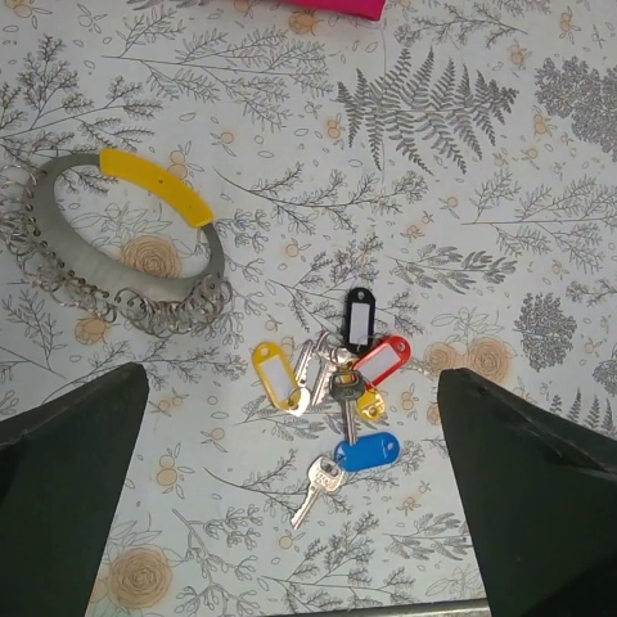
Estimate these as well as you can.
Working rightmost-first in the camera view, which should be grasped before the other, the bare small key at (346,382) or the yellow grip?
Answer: the bare small key
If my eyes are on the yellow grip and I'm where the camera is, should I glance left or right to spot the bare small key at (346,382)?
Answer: right
